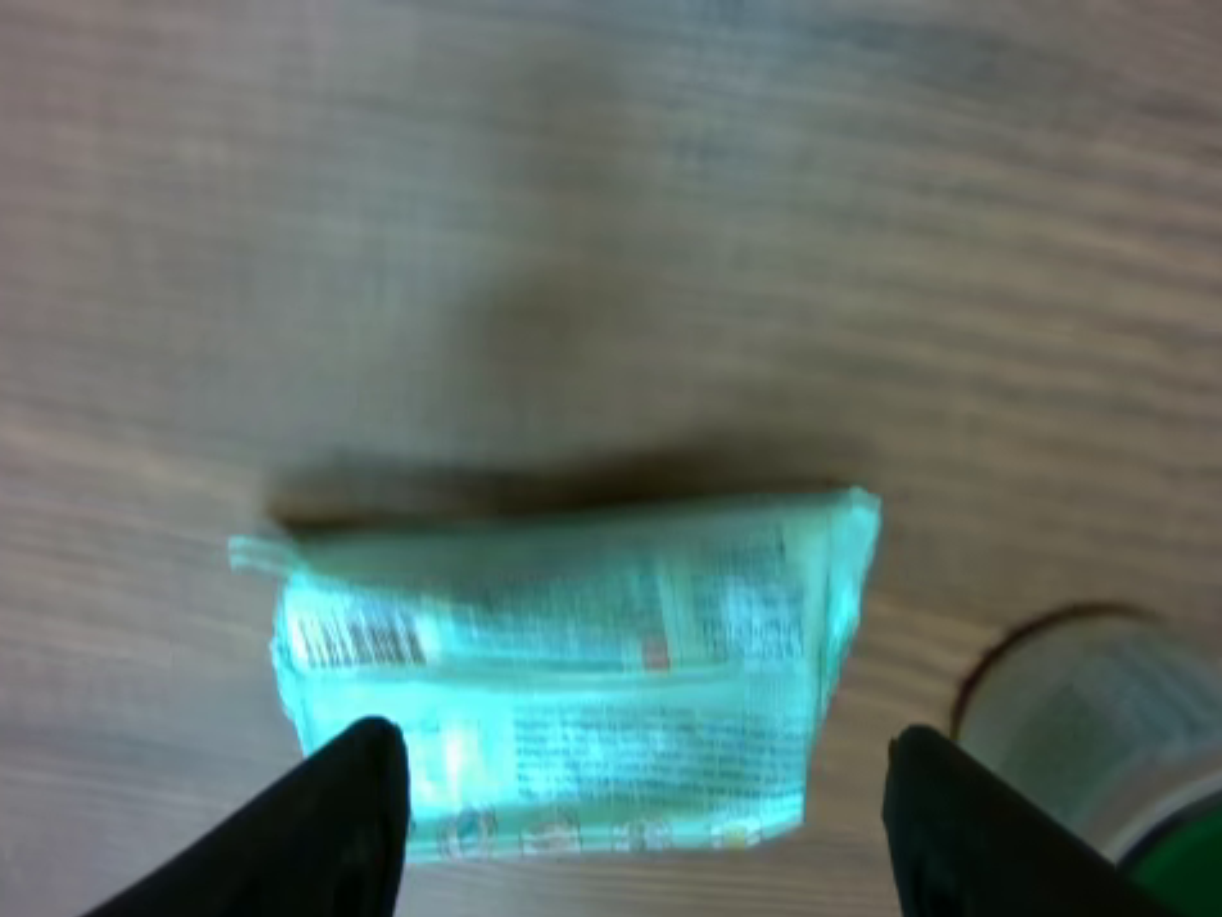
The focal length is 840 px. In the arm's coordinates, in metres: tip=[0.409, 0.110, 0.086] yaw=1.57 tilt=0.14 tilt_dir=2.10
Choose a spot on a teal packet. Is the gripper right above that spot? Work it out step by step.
Teal packet: at (596, 653)
Going straight down, the gripper lands at: (604, 475)
Offset right in the image ≈ -0.003 m
Offset up in the image ≈ -0.022 m
Image right, in the arm's axes = (cos(yaw), sin(yaw)) = (cos(1.57), sin(1.57)) = (0.001, 1.000)
Image up, in the arm's axes = (-sin(yaw), cos(yaw)) = (-1.000, 0.001)
Move = offset right × image right + offset up × image up = -0.003 × (0.001, 1.000) + (-0.022) × (-1.000, 0.001) = (0.022, -0.003) m
Goal = tip + move = (0.409, 0.110) + (0.022, -0.003) = (0.431, 0.107) m
Length of the move = √(0.022² + (-0.003)²) = 0.022 m
Lined up (within 0.02 m)? 0.022 ≥ 0.02, so no
